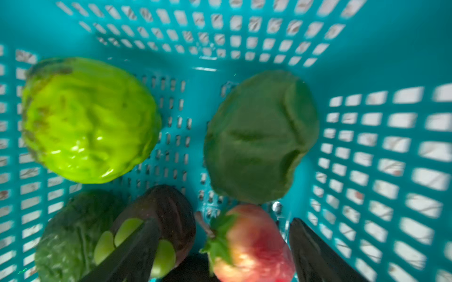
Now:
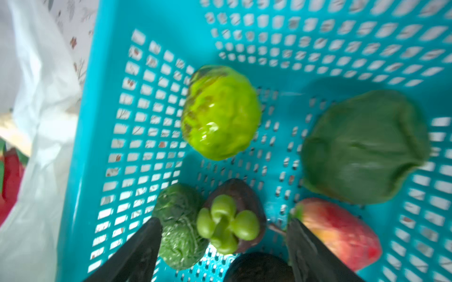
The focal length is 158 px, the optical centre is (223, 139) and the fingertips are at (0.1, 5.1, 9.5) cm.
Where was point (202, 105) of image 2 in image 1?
[37, 119]
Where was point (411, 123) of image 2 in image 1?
[293, 105]
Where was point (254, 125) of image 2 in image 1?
[138, 135]
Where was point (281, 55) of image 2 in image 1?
[168, 37]
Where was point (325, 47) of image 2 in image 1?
[207, 25]
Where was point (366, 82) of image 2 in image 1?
[269, 64]
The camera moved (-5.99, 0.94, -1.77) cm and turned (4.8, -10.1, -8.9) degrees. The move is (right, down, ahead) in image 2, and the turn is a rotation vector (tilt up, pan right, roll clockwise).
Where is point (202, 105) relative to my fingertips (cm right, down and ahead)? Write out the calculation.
Match in image 1: (37, 119)
Lens distortion: small
Without the rotation = (37, 119) rotated by (-4.8, 10.1, 8.9) degrees = (97, 113)
Disparity in x = 97 - 202 = -105 px
Pixels from centre = 97 - 223 = -126 px
Depth = (focal length * move right - pixels from centre * move ahead) / disparity = (158 * (-5.99) - (-126) * (-1.77)) / (-105) = (-946.42 - 223.02) / (-105) = -1169.44 / (-105) = 11.1 cm
Right of the camera = (x - centre x) * depth / focal length = (202 - 223) * 11.1 / 158 = -1.5 cm
Down from the camera = (y - centre y) * depth / focal length = (105 - 139) * 11.1 / 158 = -2.4 cm
Offset = (right, down, depth) - fingertips = (-1.5, -2.4, 11.1) - (0.1, 5.1, 9.5) = (-1.6, -7.5, 1.6) cm
Between the fingers? no
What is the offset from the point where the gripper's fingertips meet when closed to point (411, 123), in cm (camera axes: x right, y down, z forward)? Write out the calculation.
Match in image 1: (293, 105)
Lens distortion: small
Without the rotation = (293, 105) rotated by (-4.8, 10.1, 8.9) degrees = (332, 130)
Disparity in x = 332 - 411 = -79 px
Pixels from centre = 332 - 223 = 109 px
Depth = (focal length * move right - pixels from centre * move ahead) / disparity = (158 * (-5.99) - 109 * (-1.77)) / (-79) = (-946.42 - (-192.93)) / (-79) = -753.49 / (-79) = 9.5 cm
Right of the camera = (x - centre x) * depth / focal length = (411 - 223) * 9.5 / 158 = 11.3 cm
Down from the camera = (y - centre y) * depth / focal length = (123 - 139) * 9.5 / 158 = -1.0 cm
Offset = (right, down, depth) - fingertips = (11.3, -1.0, 9.5) - (0.1, 5.1, 9.5) = (11.2, -6.1, 0.0) cm
Between the fingers? no
